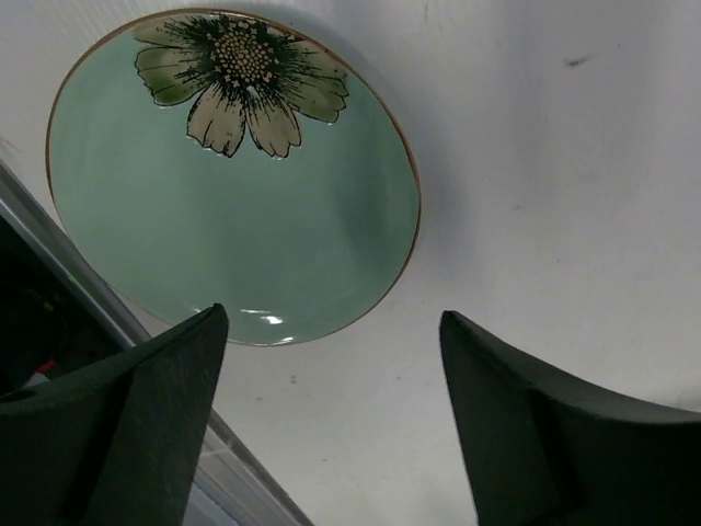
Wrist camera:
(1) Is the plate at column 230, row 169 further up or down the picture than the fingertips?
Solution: Up.
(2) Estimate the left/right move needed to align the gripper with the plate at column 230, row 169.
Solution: 61 mm to the left.
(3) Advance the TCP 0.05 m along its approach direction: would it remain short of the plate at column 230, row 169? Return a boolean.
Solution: True
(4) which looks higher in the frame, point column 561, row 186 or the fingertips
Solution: Point column 561, row 186.
